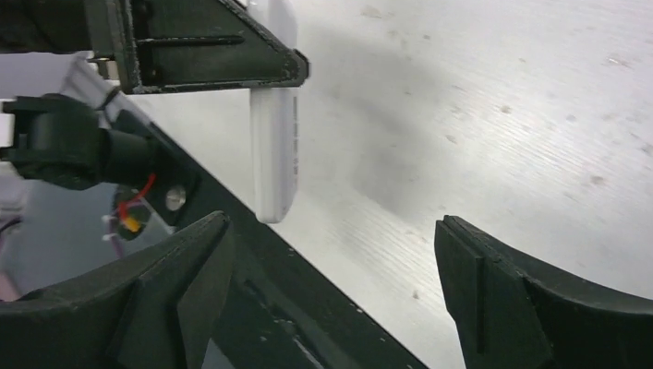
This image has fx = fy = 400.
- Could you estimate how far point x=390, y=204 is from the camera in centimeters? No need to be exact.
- 33 centimetres
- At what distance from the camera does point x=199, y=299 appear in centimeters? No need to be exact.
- 12 centimetres
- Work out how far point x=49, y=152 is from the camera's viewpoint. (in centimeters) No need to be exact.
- 38 centimetres
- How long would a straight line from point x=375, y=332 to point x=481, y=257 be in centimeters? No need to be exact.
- 24 centimetres
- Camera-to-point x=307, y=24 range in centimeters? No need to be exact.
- 41 centimetres
